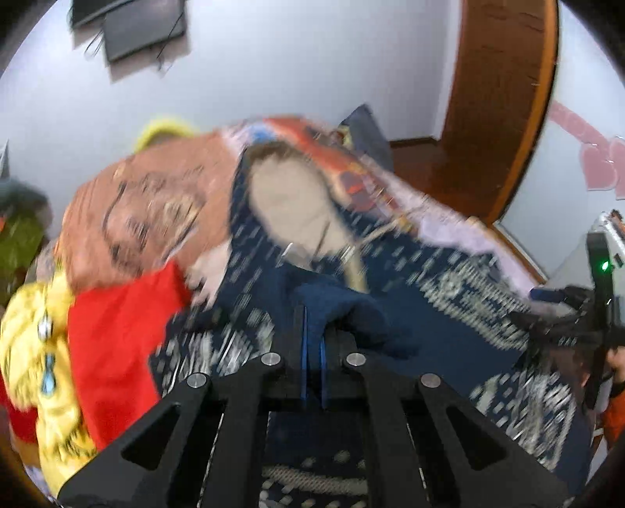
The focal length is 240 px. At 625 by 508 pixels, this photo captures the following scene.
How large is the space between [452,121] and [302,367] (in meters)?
2.17

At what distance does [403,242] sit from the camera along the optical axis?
299mm

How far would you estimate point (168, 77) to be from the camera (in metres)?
0.74

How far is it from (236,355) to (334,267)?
0.14m

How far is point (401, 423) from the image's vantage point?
0.05 metres

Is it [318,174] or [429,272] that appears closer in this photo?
[429,272]

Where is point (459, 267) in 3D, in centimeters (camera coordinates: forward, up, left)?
(26.6, -1.9, -18.8)

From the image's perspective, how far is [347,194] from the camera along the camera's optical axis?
45.2 cm

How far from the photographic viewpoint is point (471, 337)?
7.65 inches

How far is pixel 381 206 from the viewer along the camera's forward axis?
0.44 m

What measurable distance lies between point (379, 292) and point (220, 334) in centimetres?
17.2

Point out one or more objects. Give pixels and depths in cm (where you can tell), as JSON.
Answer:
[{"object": "beige-lined hood", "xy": [297, 203], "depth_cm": 33.1}, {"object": "yellow cloth", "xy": [31, 352]}, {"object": "red cloth", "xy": [117, 332], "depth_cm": 23.7}]

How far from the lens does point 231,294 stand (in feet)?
0.75

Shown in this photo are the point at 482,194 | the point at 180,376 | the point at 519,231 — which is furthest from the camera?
the point at 482,194

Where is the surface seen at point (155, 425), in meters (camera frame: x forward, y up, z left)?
(0.044, -0.049, 0.045)

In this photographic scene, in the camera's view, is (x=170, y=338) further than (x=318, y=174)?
No

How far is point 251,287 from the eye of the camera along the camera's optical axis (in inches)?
9.87

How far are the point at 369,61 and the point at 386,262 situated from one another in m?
1.47
